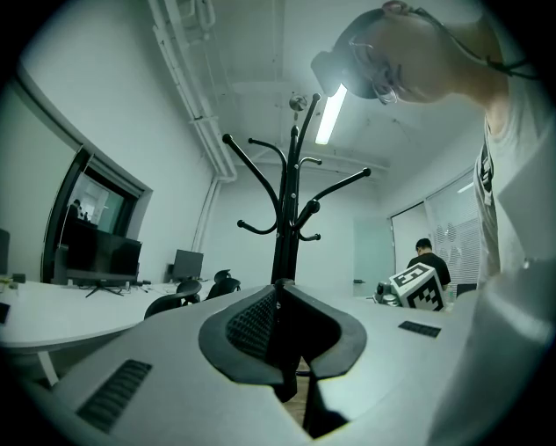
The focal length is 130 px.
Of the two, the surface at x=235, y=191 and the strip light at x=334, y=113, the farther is the surface at x=235, y=191.
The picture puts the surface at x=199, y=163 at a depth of 2.1 m.
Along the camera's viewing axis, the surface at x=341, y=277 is 2.4 m out.
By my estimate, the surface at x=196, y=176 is 2.1 m from the camera.
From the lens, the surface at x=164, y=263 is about 1.5 m away.
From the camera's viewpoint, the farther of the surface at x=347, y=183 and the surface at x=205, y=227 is the surface at x=205, y=227.
